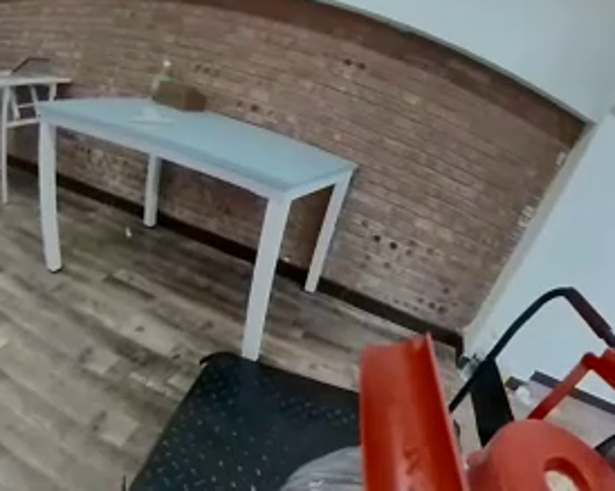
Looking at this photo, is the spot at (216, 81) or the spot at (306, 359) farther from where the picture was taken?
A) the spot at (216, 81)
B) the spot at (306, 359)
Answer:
A) the spot at (216, 81)
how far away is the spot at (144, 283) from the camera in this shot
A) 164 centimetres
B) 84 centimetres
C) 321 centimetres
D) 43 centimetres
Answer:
A) 164 centimetres
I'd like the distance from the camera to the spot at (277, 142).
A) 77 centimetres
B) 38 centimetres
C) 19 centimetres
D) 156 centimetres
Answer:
D) 156 centimetres
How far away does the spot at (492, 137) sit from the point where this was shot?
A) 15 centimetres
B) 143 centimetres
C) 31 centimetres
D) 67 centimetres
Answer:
B) 143 centimetres
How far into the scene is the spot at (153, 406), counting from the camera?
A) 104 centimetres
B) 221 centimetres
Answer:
A) 104 centimetres
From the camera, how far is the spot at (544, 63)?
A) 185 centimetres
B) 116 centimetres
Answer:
B) 116 centimetres
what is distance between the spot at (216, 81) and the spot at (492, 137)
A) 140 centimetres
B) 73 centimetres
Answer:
A) 140 centimetres
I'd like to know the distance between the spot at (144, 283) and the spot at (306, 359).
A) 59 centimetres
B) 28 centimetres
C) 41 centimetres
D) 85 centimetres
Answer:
D) 85 centimetres
